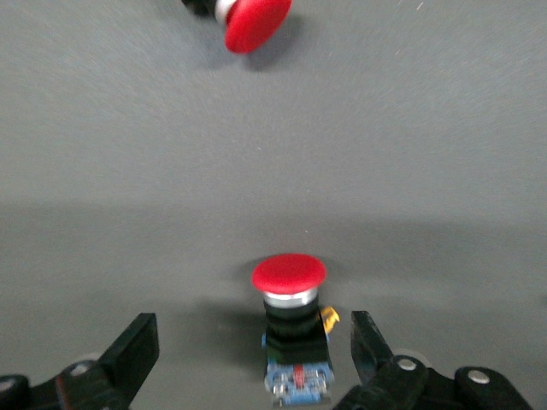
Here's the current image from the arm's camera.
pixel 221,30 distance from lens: 167 millimeters.
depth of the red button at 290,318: 171 millimeters.
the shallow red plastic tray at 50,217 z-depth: Shallow red plastic tray not visible.
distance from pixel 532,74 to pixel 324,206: 124 millimeters.
